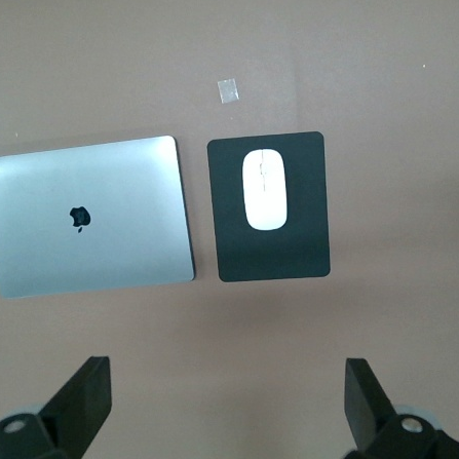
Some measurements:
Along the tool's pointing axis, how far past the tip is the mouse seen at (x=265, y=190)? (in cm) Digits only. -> 40.8
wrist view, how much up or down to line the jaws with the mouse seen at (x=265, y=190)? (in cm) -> up 6.4
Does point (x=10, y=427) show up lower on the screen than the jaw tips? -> yes
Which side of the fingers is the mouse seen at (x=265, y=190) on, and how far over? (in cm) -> right 2.6
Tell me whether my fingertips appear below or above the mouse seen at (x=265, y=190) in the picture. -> below
